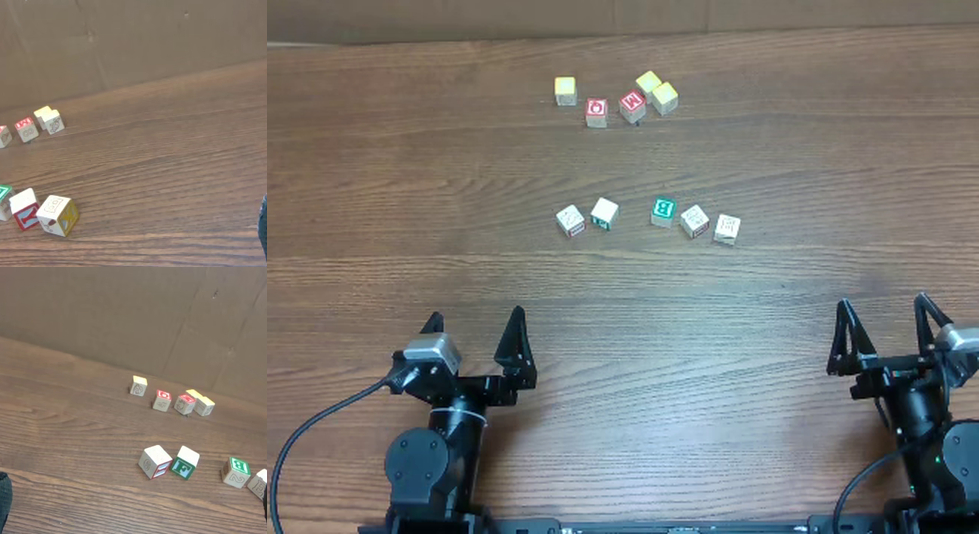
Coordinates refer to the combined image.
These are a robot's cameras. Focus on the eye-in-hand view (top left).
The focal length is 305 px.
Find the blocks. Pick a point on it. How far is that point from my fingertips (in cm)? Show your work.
Where the fingertips would meet: pixel (110, 208), depth ≈ 9.5 cm
Blocks: pixel (24, 209), depth ≈ 34.8 cm
Forward = object depth - fingertip depth = 34.8 - 9.5 = 25.3 cm
Right of the fingertips ≈ -9.8 cm
Down from the fingertips ≈ 9.4 cm
Total distance = √(forward² + right² + down²) = √(25.3² + (-9.8)² + 9.4²) = 28.7 cm
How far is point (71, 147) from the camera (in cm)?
49.0
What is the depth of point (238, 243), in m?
0.267
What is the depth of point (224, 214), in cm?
30.0
